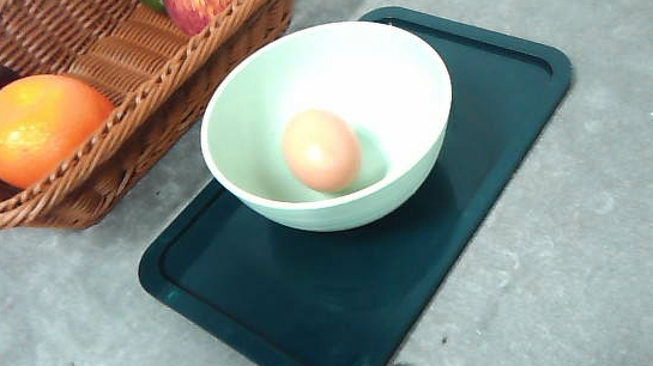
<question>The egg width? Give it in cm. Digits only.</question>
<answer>4.9</answer>
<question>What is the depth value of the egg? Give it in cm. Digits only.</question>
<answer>29.2</answer>
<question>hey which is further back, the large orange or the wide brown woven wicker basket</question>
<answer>wide brown woven wicker basket</answer>
